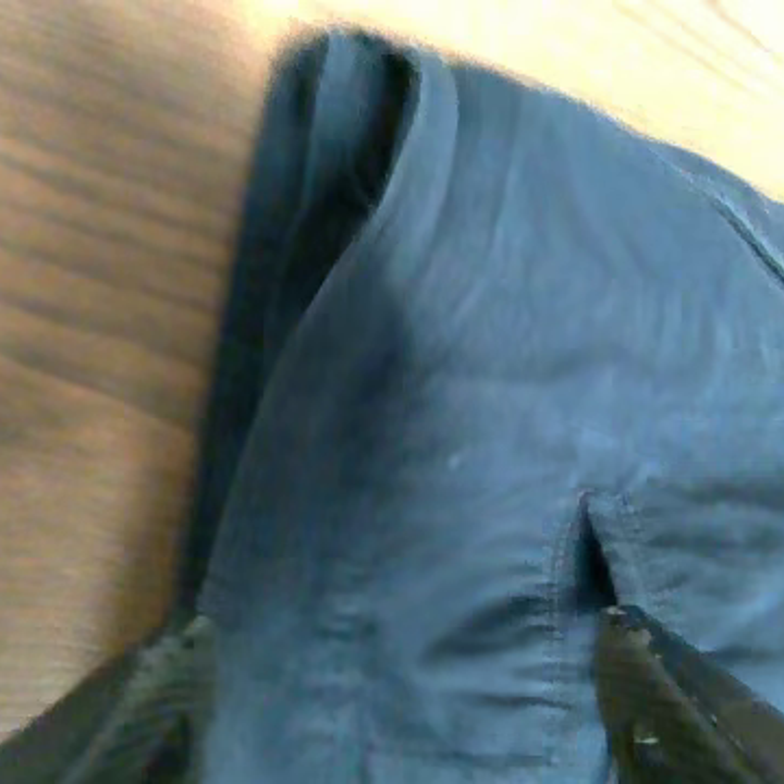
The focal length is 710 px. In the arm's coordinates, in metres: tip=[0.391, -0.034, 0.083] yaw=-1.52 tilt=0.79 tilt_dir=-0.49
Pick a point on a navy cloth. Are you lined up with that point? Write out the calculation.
Navy cloth: pixel (584, 373)
Where the gripper would land if lowered vertically: (234, 592)
Offset right in the picture ≈ 0.111 m
Offset up in the picture ≈ 0.067 m
Picture right, in the arm's axes = (cos(yaw), sin(yaw)) = (cos(-1.52), sin(-1.52)) = (0.051, -0.999)
Picture up, in the arm's axes = (-sin(yaw), cos(yaw)) = (0.999, 0.051)
Move = offset right × picture right + offset up × picture up = 0.111 × (0.051, -0.999) + 0.067 × (0.999, 0.051) = (0.073, -0.107) m
Goal = tip + move = (0.391, -0.034) + (0.073, -0.107) = (0.464, -0.141) m
Length of the move = √(0.073² + (-0.107)²) = 0.130 m
Lined up (within 0.02 m)? 0.130 ≥ 0.02, so no
